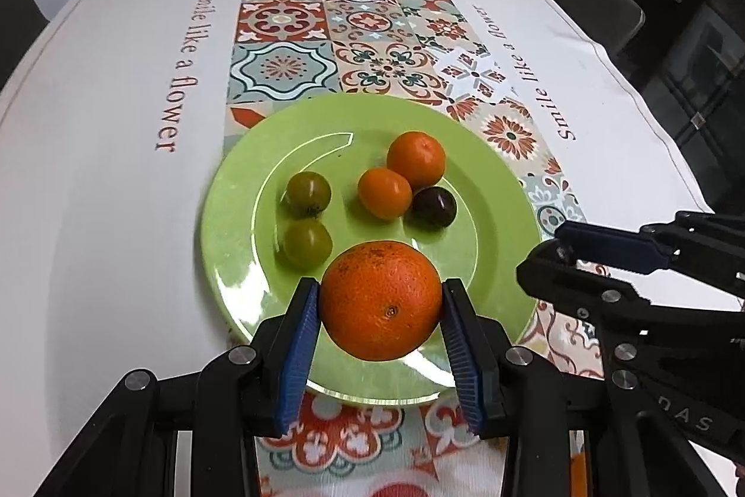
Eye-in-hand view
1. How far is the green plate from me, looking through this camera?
10.3 inches.
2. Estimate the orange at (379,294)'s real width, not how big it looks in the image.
1.5 inches.
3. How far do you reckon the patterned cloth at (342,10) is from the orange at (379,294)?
15.1 inches.
